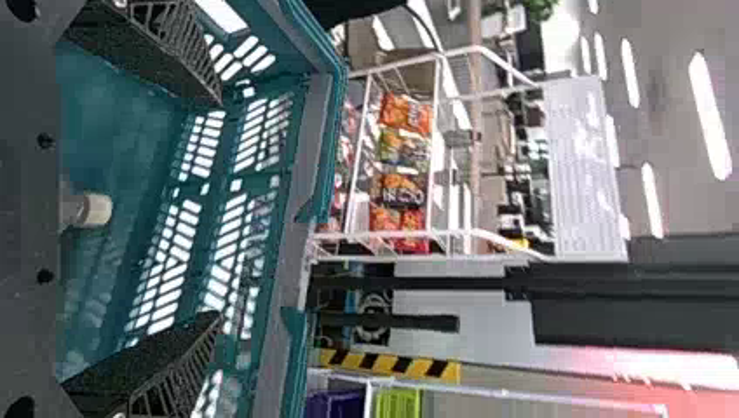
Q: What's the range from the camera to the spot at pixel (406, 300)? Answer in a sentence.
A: I'd estimate 2.11 m.
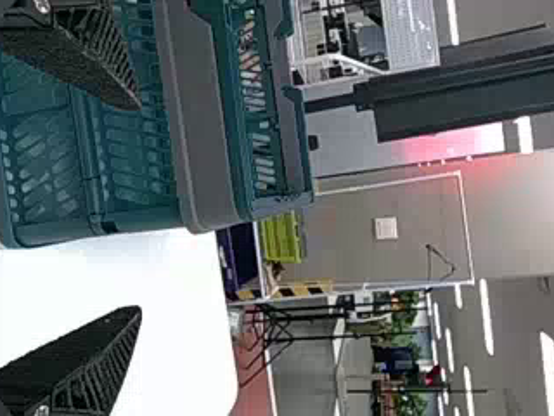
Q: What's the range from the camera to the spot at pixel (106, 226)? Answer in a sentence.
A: I'd estimate 0.33 m.
